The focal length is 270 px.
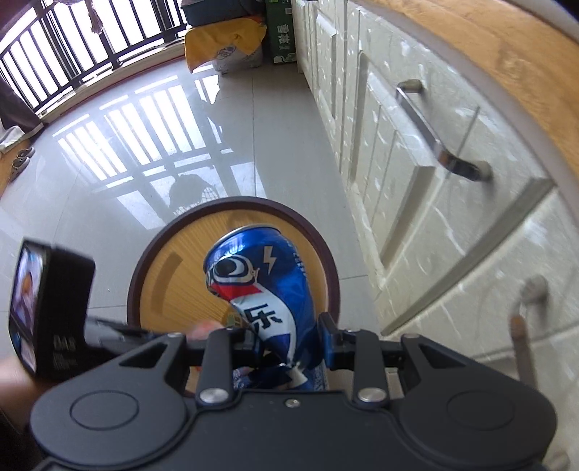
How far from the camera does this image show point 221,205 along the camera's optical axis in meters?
0.329

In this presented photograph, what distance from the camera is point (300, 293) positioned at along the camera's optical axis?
0.116 m

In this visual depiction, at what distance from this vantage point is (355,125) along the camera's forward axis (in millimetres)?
377

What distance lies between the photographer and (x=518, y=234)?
0.103 m

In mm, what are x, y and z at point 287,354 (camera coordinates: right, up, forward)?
(-4, -43, 107)

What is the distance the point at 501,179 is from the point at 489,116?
35 millimetres

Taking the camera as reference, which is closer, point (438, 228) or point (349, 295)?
point (438, 228)

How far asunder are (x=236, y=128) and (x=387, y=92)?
688 millimetres

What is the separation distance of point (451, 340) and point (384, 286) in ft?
0.605

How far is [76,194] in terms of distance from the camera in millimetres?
775

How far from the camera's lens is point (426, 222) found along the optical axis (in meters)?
0.212

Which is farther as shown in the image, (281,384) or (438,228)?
(438,228)

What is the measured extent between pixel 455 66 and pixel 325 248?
0.213 meters

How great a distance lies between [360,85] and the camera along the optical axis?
30.5cm

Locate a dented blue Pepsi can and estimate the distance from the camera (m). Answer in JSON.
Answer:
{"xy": [264, 290], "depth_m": 0.111}

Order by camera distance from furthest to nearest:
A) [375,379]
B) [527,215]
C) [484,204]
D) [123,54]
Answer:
[123,54] → [484,204] → [527,215] → [375,379]

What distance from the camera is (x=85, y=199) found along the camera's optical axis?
2.473 feet

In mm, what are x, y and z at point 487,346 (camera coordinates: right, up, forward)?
(124, -61, 135)
